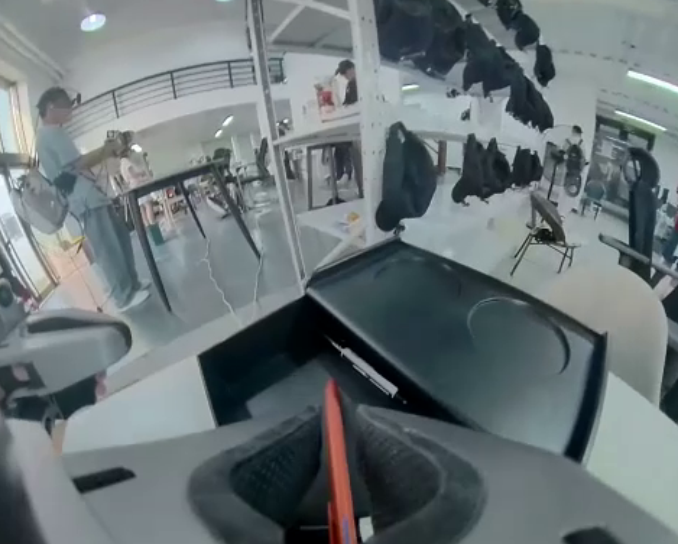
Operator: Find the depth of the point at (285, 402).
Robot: Along the camera's viewing axis, the point at (285, 402) is 0.172 meters out.
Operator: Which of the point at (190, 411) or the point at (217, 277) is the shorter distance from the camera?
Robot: Of the two, the point at (190, 411) and the point at (217, 277), the one nearest the camera is the point at (190, 411).
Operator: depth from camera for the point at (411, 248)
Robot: Along the camera's viewing axis, the point at (411, 248) is 0.249 meters out.
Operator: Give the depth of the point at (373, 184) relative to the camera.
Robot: The depth at the point at (373, 184) is 0.500 meters.
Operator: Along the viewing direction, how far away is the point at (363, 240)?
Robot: Measured from the camera, the point at (363, 240) is 0.684 meters away.
